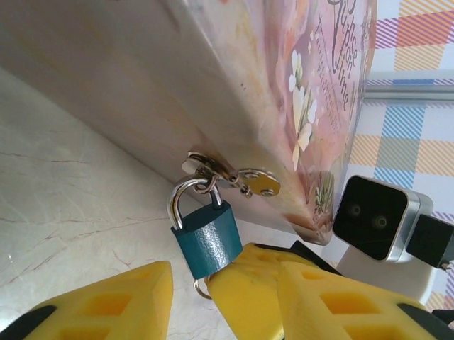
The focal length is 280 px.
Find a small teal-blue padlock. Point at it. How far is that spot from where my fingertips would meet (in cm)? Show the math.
Where the fingertips would meet: at (225, 276), depth ≈ 9.3 cm
Small teal-blue padlock: at (207, 236), depth ≈ 10.7 cm
Ahead = object depth - fingertip depth = 10.7 - 9.3 = 1.4 cm
Right of the fingertips ≈ -0.7 cm
Down from the fingertips ≈ -1.0 cm
Distance = √(ahead² + right² + down²) = √(1.4² + (-0.7)² + (-1.0)²) = 1.9 cm
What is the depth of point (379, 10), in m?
0.53
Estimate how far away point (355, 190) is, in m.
0.17
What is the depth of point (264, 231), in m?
0.32
